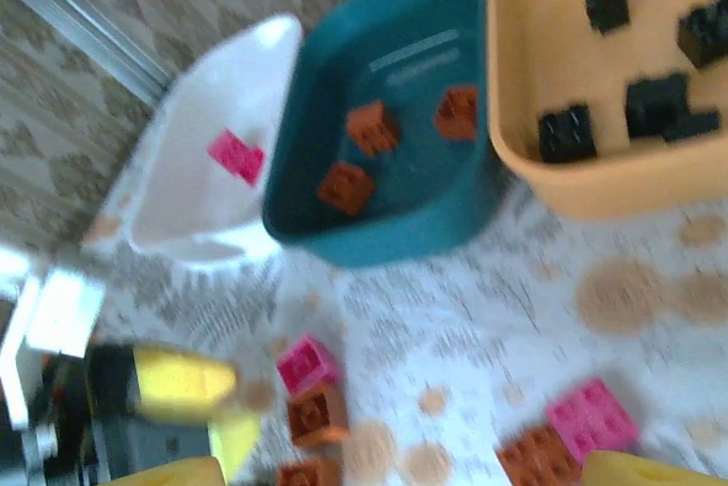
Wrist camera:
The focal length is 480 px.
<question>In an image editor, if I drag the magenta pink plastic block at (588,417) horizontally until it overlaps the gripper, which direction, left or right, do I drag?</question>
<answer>left</answer>
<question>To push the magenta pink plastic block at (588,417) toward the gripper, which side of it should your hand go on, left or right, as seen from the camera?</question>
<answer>right</answer>
